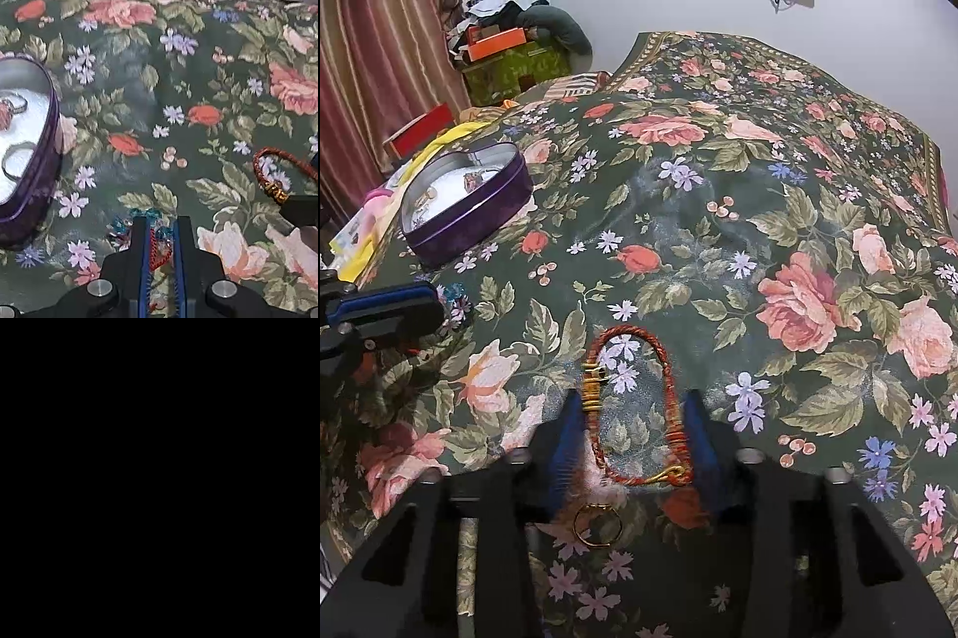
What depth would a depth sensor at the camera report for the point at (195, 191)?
It's 16.9 cm away.
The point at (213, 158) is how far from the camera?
Close to 18.7 cm.
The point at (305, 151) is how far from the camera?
I'd estimate 20.4 cm.
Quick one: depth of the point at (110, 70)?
Somewhere near 21.2 cm.
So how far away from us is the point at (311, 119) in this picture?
The point at (311, 119) sits about 22.3 cm away.
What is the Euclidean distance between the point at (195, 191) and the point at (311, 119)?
I'd say 12.0 cm.
